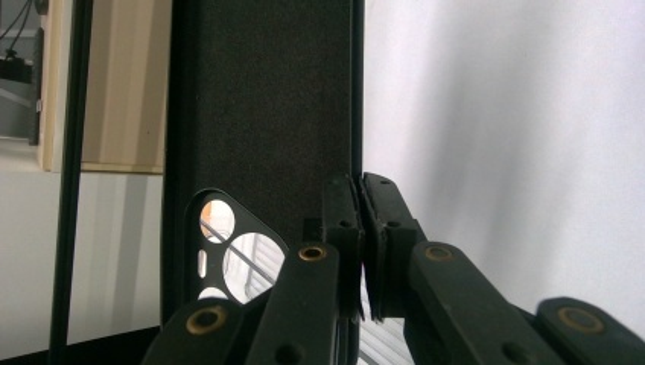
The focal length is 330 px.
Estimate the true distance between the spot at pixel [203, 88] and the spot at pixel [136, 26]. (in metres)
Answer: 1.363
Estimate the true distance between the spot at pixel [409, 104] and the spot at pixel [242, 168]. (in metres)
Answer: 0.152
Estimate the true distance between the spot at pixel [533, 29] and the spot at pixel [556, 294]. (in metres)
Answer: 0.137
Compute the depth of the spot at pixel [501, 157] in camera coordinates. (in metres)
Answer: 0.184
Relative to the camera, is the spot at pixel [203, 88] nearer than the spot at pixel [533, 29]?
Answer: Yes.
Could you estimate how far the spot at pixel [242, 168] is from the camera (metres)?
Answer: 0.111
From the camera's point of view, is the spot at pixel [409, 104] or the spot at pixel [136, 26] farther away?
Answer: spot at pixel [136, 26]
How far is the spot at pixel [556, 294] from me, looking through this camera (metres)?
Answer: 0.164
